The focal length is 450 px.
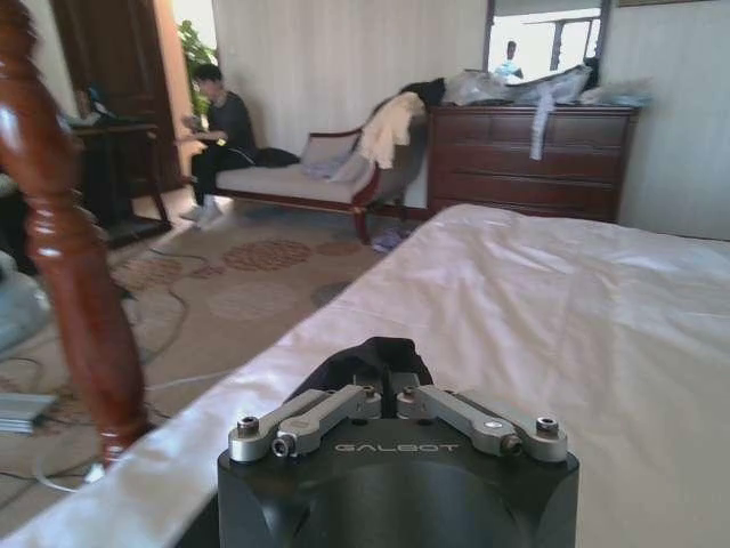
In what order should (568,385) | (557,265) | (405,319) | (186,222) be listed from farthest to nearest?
(186,222) > (557,265) > (405,319) > (568,385)

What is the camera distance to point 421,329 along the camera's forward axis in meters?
0.756

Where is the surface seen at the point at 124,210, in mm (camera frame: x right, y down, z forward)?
(-1736, -493, 3280)

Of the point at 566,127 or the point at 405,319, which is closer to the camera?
the point at 405,319

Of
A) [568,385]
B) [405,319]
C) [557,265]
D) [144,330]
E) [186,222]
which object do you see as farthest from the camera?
[186,222]

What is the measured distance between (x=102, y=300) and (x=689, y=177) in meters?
3.261

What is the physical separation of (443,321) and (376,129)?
7.224 feet

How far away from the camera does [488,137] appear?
2.723 metres

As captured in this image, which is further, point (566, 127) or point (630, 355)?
point (566, 127)

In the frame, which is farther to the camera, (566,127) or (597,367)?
(566,127)

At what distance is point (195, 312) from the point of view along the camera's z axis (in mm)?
2205

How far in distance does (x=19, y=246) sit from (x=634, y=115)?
11.514 feet

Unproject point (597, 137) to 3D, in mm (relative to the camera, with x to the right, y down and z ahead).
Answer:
(1311, -773, 2450)

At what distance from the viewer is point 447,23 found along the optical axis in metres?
3.047

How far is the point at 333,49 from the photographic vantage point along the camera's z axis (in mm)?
3502

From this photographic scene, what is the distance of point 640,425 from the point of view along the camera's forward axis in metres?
0.535

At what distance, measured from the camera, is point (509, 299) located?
0.861 metres

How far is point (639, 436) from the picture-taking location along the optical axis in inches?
20.33

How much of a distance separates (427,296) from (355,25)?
315.3 centimetres

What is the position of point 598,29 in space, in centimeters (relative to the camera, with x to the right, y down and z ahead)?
(142.3, -148.2, 263.8)

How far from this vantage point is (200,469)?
1.615 ft

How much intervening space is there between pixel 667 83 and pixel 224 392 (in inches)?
122.90

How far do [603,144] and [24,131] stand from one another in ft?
8.733
